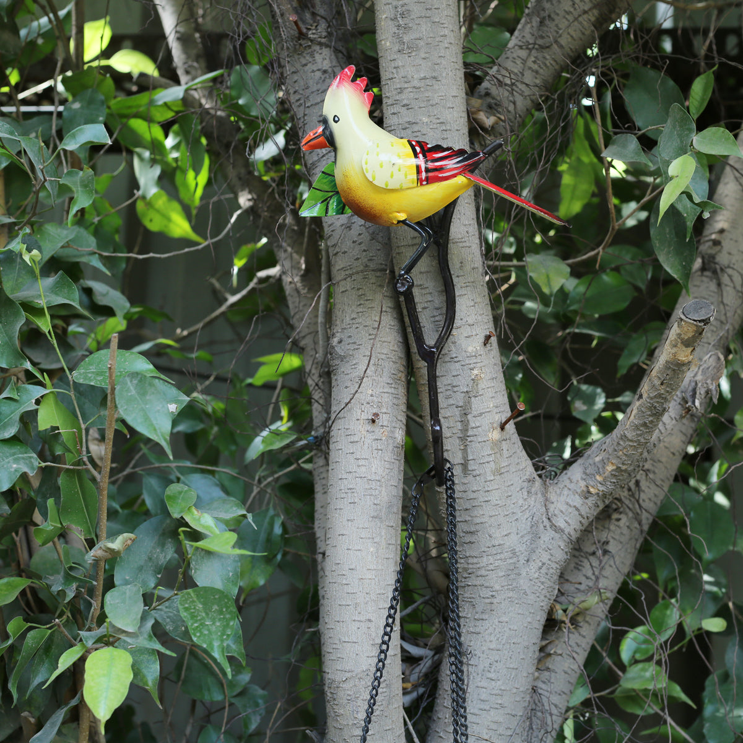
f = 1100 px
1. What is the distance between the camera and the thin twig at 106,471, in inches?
31.0
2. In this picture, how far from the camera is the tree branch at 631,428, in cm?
81.5
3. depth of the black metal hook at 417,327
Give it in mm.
844
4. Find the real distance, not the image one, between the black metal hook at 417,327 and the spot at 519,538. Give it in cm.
18.2
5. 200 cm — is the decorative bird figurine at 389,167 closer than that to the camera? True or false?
true
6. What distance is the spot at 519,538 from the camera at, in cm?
85.6
